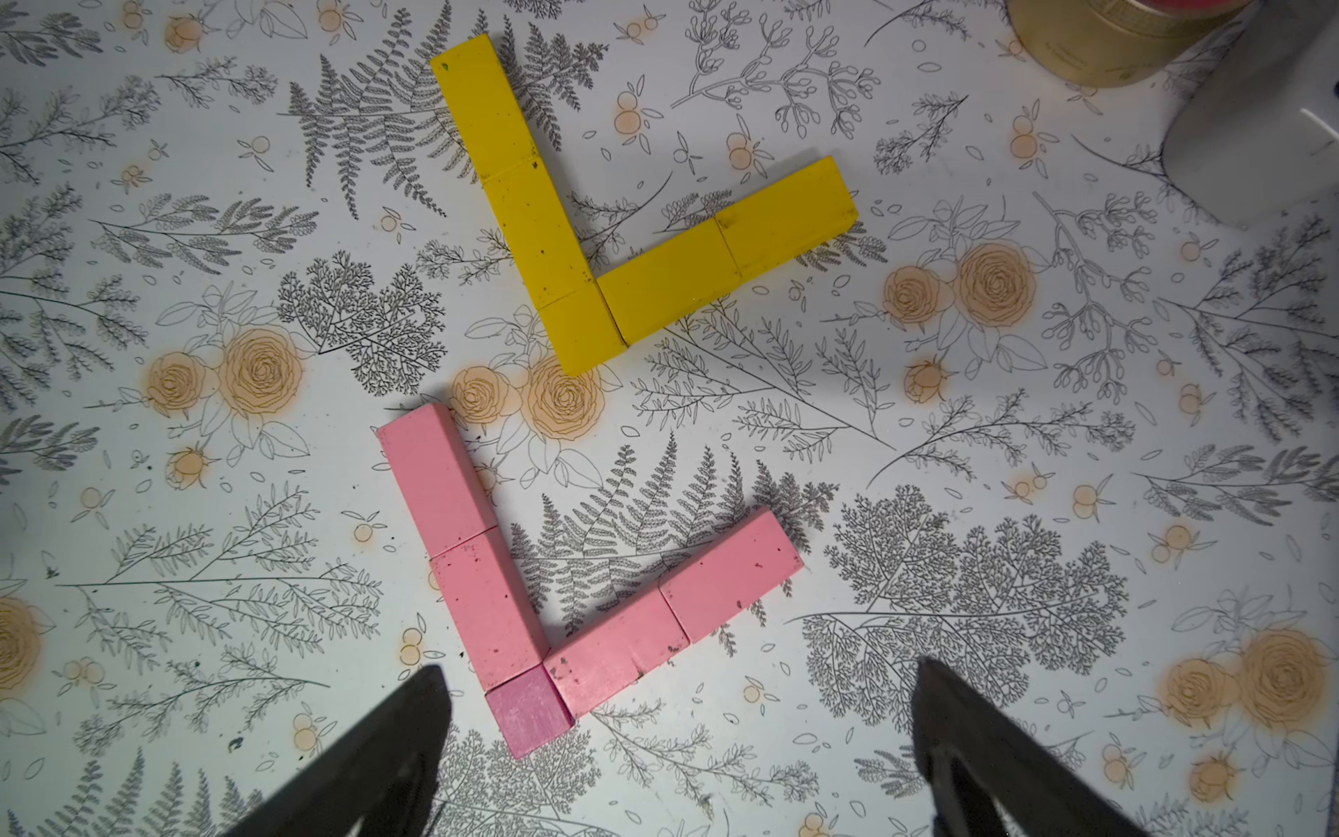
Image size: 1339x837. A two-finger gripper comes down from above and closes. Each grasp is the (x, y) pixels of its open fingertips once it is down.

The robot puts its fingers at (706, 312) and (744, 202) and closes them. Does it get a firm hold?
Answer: No

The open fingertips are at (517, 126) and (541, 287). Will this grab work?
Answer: No

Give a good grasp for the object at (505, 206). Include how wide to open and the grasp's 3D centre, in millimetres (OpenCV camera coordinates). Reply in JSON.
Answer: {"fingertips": [[455, 181], [576, 166]], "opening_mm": 59, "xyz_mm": [-78, -113, 230]}

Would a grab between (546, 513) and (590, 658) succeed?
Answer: No

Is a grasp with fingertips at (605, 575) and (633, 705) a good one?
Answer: Yes

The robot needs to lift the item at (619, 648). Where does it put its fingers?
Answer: [[630, 561], [702, 660]]

